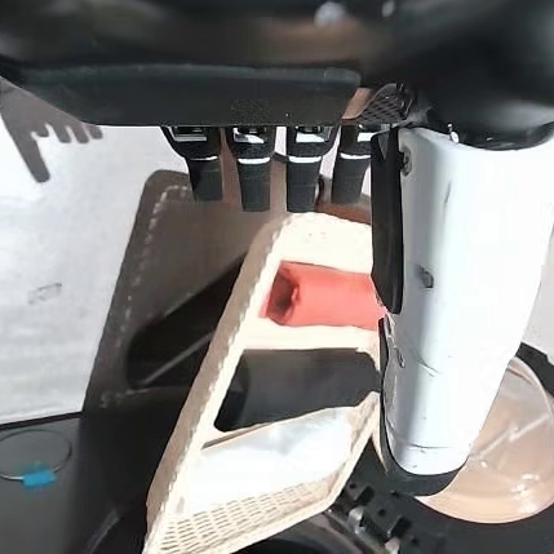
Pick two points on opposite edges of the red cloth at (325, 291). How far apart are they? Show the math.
Physical size ~ 6.3 cm
Edge pixels: (324, 324), (326, 267)
Apparent size = sqrt((326 - 324)**2 + (324 - 267)**2) = 57 px
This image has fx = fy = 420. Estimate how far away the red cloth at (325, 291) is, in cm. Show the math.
Depth = focal length * physical size / apparent size = 420 * 6.3 / 57 = 46.4 cm
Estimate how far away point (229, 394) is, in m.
0.440
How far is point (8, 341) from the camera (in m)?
0.616
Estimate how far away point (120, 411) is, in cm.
72.5
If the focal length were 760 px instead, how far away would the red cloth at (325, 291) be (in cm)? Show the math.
Depth = focal length * physical size / apparent size = 760 * 6.3 / 57 = 84.0 cm
